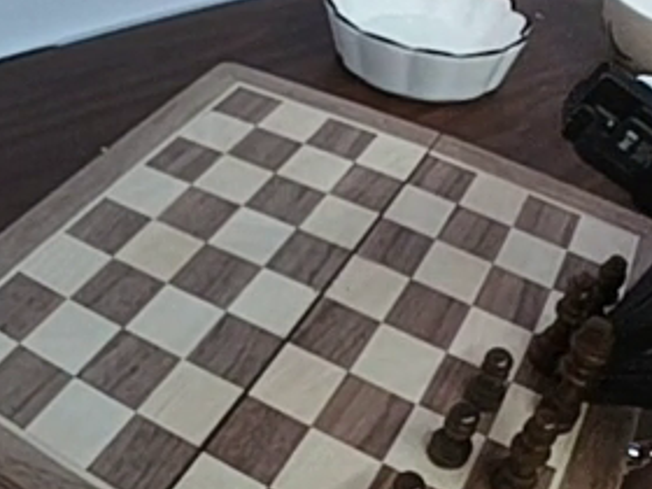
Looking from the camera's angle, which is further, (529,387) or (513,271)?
(513,271)

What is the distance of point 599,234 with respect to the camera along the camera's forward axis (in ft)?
1.26

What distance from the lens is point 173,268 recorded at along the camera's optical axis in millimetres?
336

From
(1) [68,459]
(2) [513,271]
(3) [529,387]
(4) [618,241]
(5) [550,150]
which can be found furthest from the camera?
(5) [550,150]

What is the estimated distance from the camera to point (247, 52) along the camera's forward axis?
1.747 ft

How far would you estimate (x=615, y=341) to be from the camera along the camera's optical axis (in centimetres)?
27.5

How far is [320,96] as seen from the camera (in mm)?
449

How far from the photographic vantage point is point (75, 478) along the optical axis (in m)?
0.26

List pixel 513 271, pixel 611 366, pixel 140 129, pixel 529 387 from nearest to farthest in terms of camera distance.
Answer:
1. pixel 611 366
2. pixel 529 387
3. pixel 513 271
4. pixel 140 129

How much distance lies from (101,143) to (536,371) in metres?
0.27

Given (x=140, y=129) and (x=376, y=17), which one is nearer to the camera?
(x=140, y=129)

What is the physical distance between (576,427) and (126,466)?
0.565 feet

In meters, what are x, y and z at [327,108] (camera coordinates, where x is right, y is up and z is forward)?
(0.001, 0.077, 0.442)

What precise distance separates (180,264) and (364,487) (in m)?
0.13

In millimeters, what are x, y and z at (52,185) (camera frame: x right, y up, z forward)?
(-149, 32, 409)

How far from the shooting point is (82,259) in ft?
1.10

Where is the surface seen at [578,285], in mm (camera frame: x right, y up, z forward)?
(102, -16, 304)

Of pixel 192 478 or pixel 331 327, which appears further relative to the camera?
pixel 331 327

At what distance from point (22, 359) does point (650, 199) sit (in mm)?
236

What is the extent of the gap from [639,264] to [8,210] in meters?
0.33

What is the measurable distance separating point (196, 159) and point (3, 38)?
235 millimetres

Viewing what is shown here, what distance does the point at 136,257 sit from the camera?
0.34 meters

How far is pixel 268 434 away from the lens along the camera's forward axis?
280 millimetres
